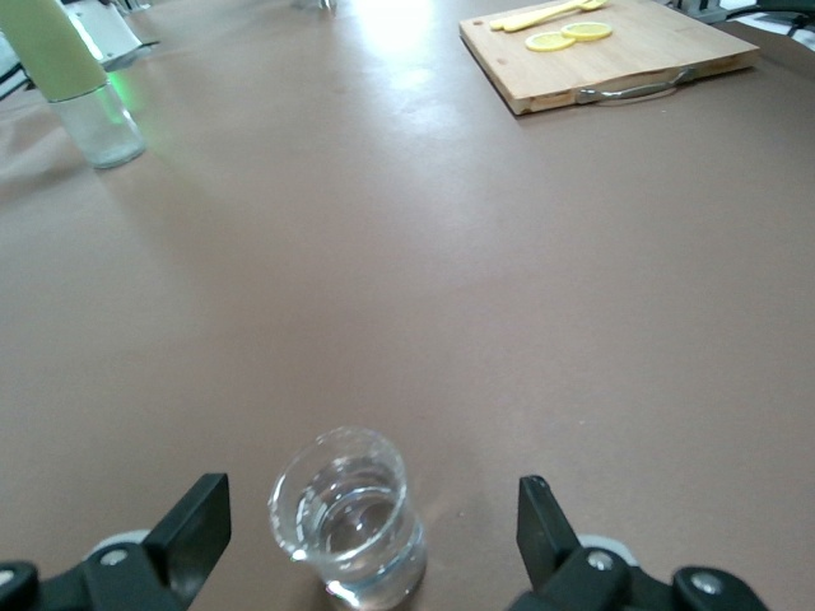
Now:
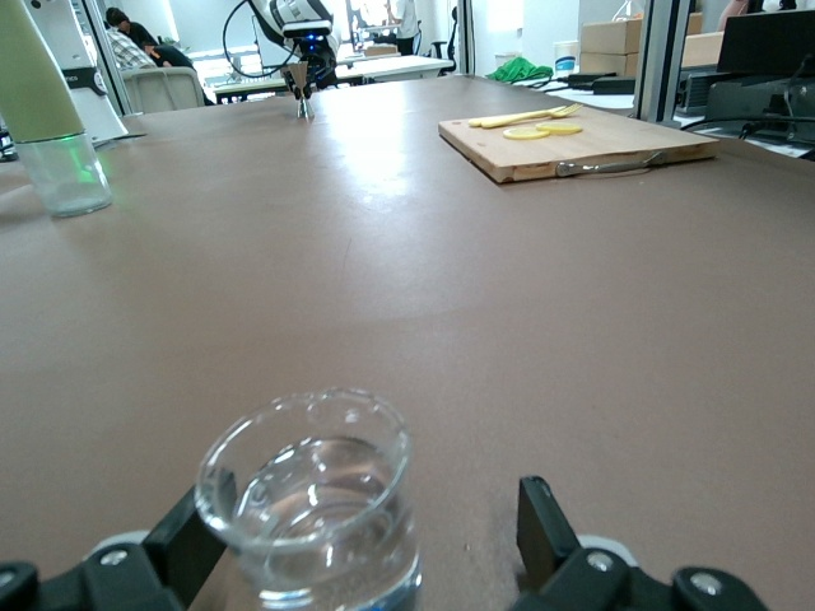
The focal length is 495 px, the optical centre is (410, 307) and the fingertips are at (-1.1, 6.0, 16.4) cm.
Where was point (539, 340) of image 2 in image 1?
[543, 320]
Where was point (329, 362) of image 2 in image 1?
[360, 343]
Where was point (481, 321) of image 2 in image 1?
[493, 298]
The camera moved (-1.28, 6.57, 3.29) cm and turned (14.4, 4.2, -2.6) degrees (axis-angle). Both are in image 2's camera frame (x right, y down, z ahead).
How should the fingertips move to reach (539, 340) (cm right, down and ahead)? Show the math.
Same point in image 1: (543, 320)
Lens distortion: small
Without the rotation = (543, 320) rotated by (-14.4, -4.2, 2.6) degrees = (506, 452)
Disparity in y = 452 - 340 = 112 px
Pixels from centre = 452 - 307 = 145 px
Depth = (focal length * move down - pixels from centre * move ahead) / disparity = (495 * 6.57 - 145 * 3.29) / 112 = (3252.15 - 477.05) / 112 = 2775.1 / 112 = 24.8 cm
Right of the camera = (x - centre x) * depth / focal length = (539 - 410) * 24.8 / 495 = 6.5 cm
Down from the camera = (y - centre y) * depth / focal length = (340 - 307) * 24.8 / 495 = 1.7 cm
From the fingertips = (right, down, depth) - fingertips = (6.5, 1.7, 24.8) - (-1.1, 6.0, 16.4) = (7.6, -4.3, 8.4) cm
Between the fingers? no
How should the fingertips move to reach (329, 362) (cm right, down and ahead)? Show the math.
Same point in image 1: (360, 343)
Lens distortion: small
Without the rotation = (360, 343) rotated by (-14.4, -4.2, 2.6) degrees = (315, 471)
Disparity in y = 471 - 362 = 109 px
Pixels from centre = 471 - 307 = 164 px
Depth = (focal length * move down - pixels from centre * move ahead) / disparity = (495 * 6.57 - 164 * 3.29) / 109 = (3252.15 - 539.56) / 109 = 2712.59 / 109 = 24.9 cm
Right of the camera = (x - centre x) * depth / focal length = (329 - 410) * 24.9 / 495 = -4.1 cm
Down from the camera = (y - centre y) * depth / focal length = (362 - 307) * 24.9 / 495 = 2.8 cm
From the fingertips = (right, down, depth) - fingertips = (-4.1, 2.8, 24.9) - (-1.1, 6.0, 16.4) = (-3.0, -3.2, 8.5) cm
Between the fingers? no
